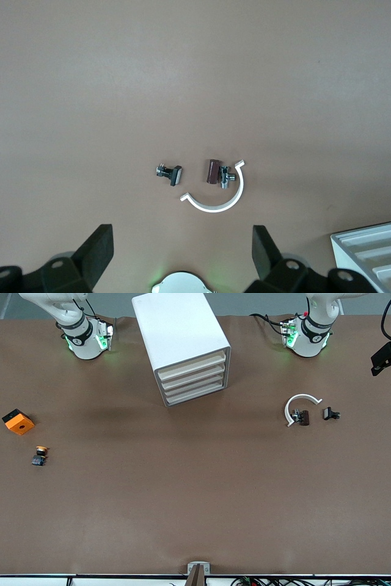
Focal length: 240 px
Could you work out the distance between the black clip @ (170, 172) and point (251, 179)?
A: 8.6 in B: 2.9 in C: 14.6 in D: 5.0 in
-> A
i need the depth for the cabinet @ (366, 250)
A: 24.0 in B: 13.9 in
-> A
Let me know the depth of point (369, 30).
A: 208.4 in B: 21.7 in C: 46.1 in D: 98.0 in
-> B
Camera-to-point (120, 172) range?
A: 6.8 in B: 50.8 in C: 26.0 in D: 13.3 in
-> C
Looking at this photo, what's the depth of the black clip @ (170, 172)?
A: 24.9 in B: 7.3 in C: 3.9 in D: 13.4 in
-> A
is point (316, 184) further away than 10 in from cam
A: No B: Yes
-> B
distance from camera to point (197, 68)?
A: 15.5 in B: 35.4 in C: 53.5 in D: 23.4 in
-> D
